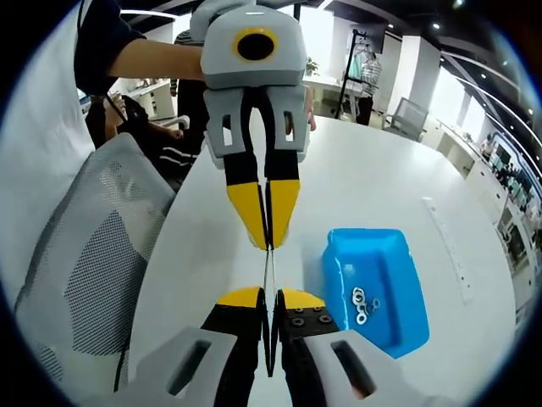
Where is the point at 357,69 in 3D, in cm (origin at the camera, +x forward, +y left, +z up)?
(120.3, -83.2, 134.3)

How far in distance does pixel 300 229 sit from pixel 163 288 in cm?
21.5

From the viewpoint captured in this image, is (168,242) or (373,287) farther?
(168,242)

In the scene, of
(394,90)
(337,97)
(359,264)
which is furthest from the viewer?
(394,90)

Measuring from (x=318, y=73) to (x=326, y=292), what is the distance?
325.4 cm

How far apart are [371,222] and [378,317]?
0.168 m

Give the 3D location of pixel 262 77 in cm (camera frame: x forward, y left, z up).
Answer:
(10.8, 0.7, 9.6)

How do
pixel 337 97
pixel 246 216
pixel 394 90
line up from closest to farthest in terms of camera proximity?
1. pixel 246 216
2. pixel 337 97
3. pixel 394 90

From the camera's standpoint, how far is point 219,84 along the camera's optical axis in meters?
0.110

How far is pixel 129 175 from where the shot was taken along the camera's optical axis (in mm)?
219

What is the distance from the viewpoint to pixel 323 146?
0.457 m

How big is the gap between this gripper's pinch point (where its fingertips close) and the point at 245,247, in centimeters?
12.4

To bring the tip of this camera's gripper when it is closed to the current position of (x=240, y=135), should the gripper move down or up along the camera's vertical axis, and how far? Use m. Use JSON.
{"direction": "up", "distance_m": 0.112}

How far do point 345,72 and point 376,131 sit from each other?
3.975 feet

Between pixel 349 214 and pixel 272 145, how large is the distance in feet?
0.746

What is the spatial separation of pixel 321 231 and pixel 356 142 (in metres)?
0.393

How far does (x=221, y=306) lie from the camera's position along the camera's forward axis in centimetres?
7.7

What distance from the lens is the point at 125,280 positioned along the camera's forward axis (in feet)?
0.599

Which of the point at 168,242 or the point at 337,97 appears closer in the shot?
the point at 168,242

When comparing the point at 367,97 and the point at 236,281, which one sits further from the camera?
the point at 367,97

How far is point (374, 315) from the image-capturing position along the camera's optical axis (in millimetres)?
175

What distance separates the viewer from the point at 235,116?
11.8 cm

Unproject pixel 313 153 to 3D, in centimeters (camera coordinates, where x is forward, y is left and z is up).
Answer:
(42.6, -10.4, 13.6)

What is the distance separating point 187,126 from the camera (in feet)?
3.032

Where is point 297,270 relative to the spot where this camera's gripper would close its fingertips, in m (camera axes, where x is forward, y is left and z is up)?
(0.098, -0.029, -0.020)

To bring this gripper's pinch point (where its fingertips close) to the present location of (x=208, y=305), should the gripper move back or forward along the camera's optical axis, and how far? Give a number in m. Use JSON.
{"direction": "forward", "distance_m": 0.057}

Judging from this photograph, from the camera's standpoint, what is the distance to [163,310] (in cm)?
16.7
